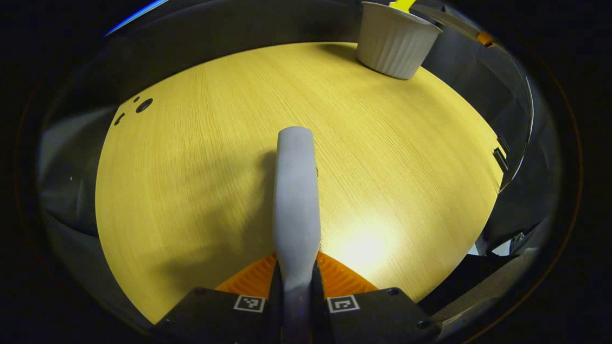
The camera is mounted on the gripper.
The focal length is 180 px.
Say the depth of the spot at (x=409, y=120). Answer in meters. 0.277
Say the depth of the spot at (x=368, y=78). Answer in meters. 0.333
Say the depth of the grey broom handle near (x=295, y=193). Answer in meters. 0.125
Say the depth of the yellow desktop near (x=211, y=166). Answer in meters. 0.201
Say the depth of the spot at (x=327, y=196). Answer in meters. 0.199
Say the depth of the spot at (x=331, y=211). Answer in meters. 0.191
